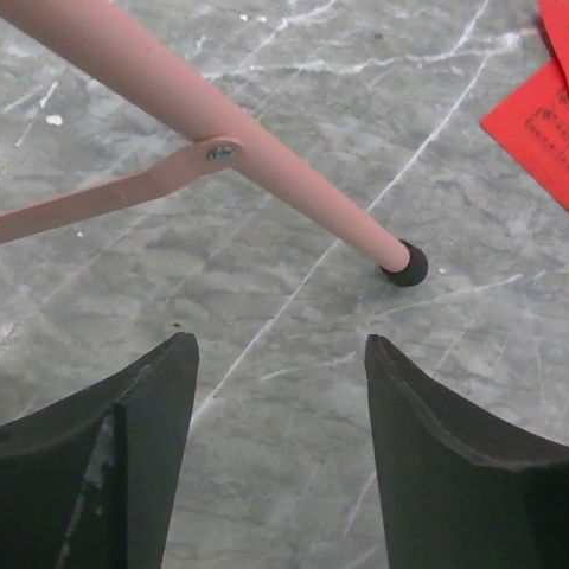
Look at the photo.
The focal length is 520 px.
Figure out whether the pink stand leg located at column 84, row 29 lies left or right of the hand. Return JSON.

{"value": "left"}

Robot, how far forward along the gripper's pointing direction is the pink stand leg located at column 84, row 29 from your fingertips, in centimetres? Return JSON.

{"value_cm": 0.6}

